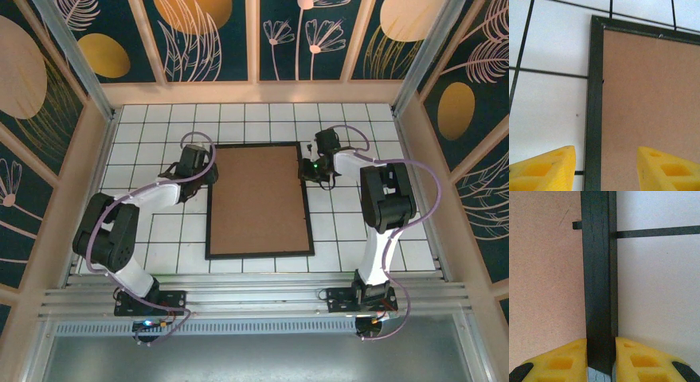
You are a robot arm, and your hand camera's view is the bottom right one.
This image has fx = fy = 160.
Q1. The board seen at x=526, y=270 — how much sideways and how much up or down to line up? (in cm)
A1. 5.3 cm to the left, 3.4 cm up

Q2. What is the depth gap between the gripper fingertips and the board seen at x=526, y=270, along the approach direction only? (in cm)
A2. ~3.6 cm

